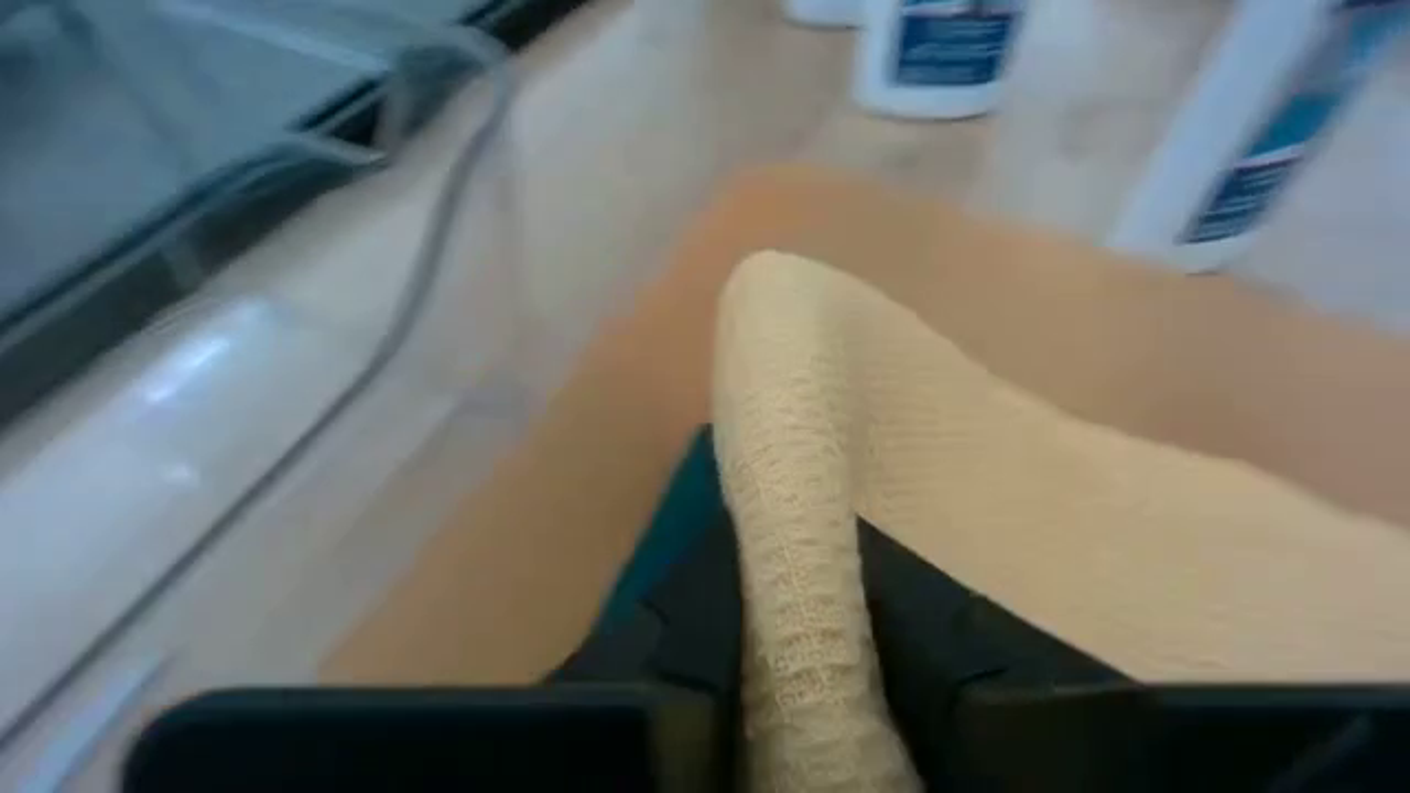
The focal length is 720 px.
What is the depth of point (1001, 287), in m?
0.251
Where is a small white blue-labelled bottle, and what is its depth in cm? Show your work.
Pixel: (937, 42)
Edge pixels: (858, 59), (1007, 59)
Span in pixels = 1007 - 858 = 149 px
Actual span ~ 6.2 cm
Distance from the camera = focal length * actual span / span in pixels = 720 * 6.2 / 149 = 30.0 cm
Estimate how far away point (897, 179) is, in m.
0.290
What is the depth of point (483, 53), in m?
0.339
